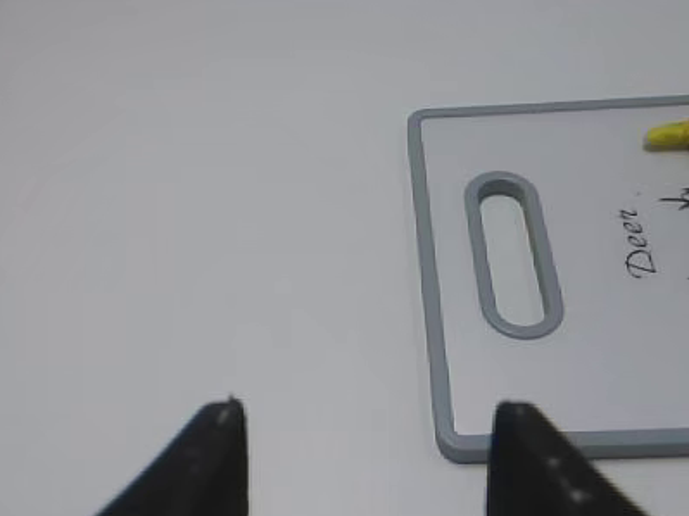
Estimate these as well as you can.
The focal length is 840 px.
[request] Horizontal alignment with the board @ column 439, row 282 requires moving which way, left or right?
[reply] right
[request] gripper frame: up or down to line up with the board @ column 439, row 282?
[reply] down
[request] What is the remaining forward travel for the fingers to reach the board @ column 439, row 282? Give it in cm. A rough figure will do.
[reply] 30
